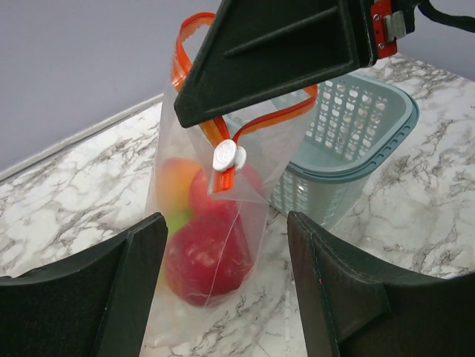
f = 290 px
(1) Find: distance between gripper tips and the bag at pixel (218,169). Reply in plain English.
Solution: About 1.1 inches.
